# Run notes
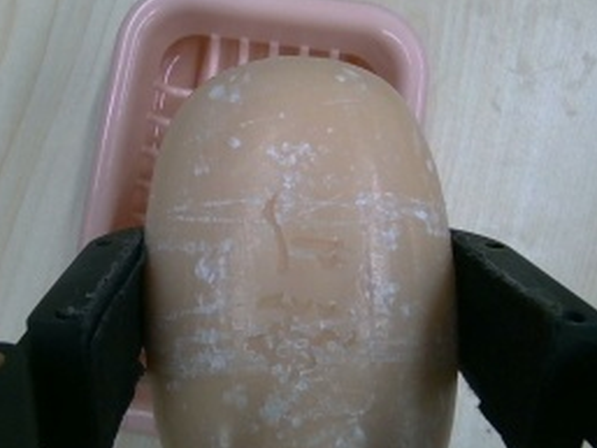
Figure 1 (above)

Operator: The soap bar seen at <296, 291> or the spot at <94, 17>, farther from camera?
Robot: spot at <94, 17>
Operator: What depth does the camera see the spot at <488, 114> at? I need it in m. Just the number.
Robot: 0.170
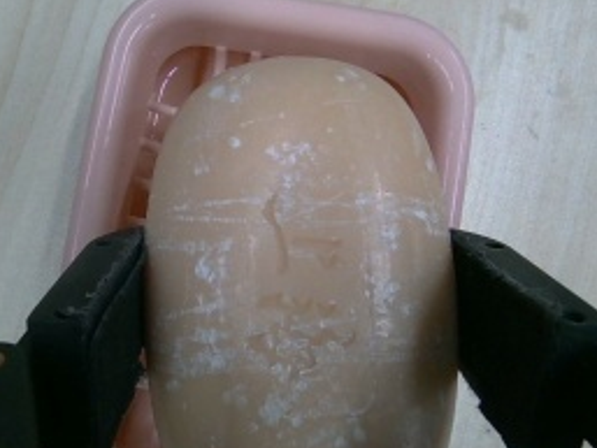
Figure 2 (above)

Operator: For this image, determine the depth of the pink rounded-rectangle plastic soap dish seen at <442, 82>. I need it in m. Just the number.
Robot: 0.118
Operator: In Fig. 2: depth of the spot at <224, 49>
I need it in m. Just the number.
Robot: 0.127
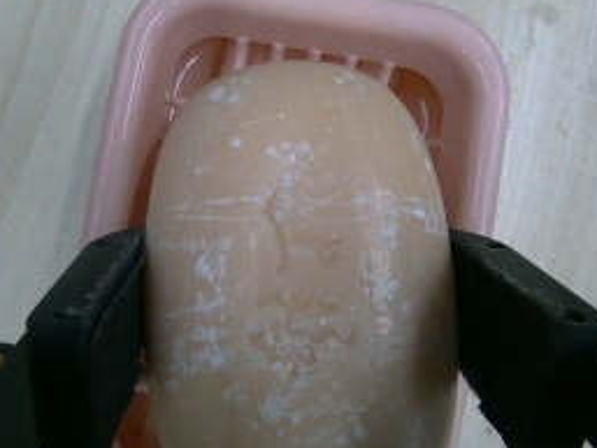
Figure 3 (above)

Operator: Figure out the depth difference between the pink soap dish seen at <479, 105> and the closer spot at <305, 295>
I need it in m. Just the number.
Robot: 0.036
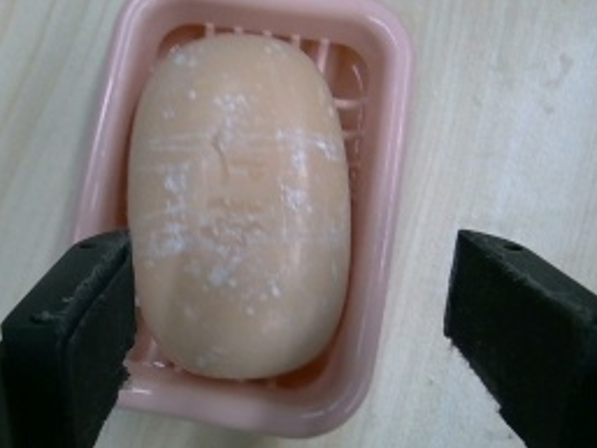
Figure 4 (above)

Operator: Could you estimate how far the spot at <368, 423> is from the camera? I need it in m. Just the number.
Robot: 0.160
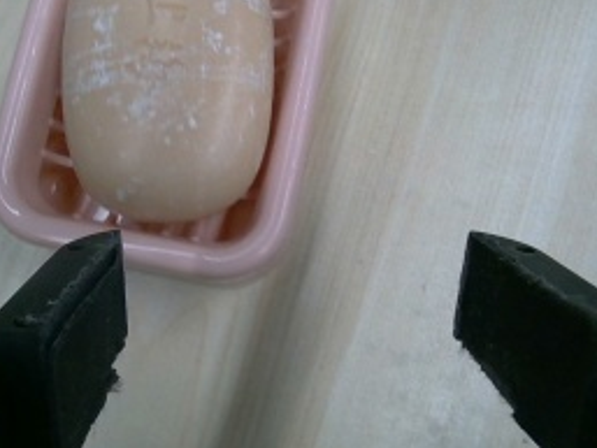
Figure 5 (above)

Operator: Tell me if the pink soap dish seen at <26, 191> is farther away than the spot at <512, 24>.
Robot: no
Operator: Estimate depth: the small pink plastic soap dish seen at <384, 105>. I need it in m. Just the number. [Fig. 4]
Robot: 0.143
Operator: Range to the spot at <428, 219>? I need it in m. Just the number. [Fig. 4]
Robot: 0.170
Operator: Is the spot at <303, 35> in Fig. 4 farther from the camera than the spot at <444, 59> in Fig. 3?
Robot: yes
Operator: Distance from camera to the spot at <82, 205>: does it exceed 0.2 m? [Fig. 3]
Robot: no
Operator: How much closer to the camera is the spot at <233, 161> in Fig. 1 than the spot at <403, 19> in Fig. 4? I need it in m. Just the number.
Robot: 0.098
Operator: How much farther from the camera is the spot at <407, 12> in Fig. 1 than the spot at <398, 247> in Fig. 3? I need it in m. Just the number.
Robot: 0.091
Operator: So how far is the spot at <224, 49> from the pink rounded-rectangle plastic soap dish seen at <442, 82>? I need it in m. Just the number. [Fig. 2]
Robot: 0.053
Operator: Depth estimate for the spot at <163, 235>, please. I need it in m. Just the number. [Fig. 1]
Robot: 0.083
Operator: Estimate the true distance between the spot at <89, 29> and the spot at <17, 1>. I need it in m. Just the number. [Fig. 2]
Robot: 0.023
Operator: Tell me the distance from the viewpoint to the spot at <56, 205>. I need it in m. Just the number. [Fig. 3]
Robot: 0.134
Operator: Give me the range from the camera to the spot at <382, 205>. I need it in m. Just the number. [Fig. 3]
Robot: 0.081
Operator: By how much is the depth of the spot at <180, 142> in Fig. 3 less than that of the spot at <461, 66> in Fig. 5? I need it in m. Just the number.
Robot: 0.092
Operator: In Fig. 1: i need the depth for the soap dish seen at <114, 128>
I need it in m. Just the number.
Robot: 0.135
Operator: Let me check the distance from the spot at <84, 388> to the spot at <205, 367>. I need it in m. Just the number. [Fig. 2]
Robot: 0.018
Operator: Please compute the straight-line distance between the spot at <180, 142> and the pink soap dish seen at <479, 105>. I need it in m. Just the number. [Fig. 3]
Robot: 0.065
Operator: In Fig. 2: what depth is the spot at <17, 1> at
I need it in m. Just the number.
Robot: 0.141
